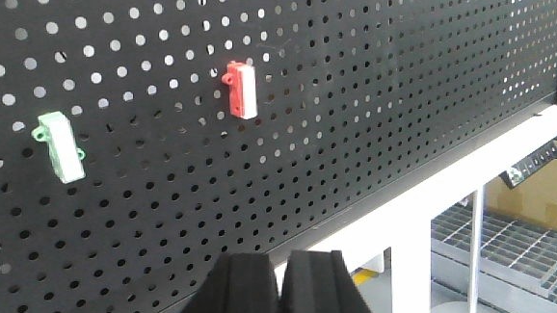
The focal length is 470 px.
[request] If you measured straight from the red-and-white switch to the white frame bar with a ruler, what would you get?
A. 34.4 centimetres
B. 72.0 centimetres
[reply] A
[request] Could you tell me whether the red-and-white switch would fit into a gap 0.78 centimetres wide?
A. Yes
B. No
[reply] B
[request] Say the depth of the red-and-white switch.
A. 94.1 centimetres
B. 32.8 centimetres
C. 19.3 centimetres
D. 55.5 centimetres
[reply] B
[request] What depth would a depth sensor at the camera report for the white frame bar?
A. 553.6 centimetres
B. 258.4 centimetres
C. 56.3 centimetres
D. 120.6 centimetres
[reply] C
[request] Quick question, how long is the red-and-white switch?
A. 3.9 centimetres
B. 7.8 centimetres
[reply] A
